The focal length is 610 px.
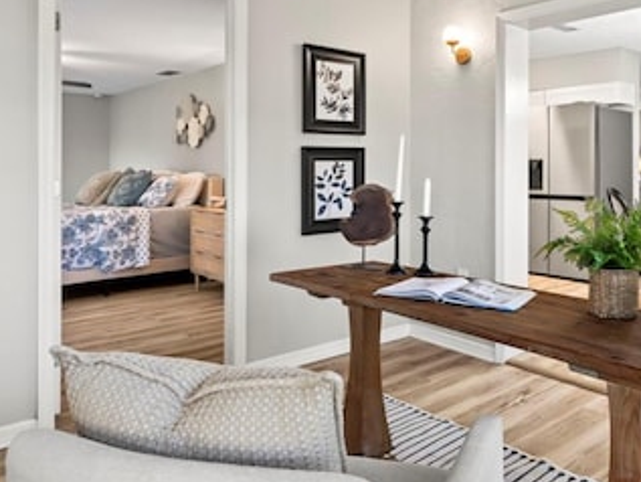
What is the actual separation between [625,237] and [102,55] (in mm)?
6442

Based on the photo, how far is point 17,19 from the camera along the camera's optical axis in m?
2.80

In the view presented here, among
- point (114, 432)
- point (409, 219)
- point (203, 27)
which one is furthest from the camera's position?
point (203, 27)

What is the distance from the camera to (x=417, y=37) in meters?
3.80

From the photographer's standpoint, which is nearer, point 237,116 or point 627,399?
point 627,399

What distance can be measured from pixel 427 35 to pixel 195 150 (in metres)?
4.71

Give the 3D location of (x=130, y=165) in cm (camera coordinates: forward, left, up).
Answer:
(959, 273, 117)

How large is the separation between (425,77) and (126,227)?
3.19 m

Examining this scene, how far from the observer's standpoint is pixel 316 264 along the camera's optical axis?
12.2 feet

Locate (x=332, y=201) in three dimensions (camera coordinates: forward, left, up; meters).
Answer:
(3.69, -0.09, 0.24)

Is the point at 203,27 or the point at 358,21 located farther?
the point at 203,27

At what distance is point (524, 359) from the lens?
3440 millimetres

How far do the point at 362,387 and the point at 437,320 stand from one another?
0.72 m

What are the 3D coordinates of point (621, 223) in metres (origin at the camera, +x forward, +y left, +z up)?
(1.57, -0.84, 0.04)

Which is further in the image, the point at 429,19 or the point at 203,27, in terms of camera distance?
the point at 203,27

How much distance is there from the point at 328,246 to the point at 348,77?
1.03 meters

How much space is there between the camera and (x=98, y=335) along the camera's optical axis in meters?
4.47

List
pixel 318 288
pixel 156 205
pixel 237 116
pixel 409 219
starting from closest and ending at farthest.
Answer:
pixel 318 288, pixel 237 116, pixel 409 219, pixel 156 205

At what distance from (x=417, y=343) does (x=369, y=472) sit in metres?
2.68

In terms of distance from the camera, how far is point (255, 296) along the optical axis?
11.5ft

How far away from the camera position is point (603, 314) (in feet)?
5.34

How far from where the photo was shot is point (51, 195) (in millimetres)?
2941

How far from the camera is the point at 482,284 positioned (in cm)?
211
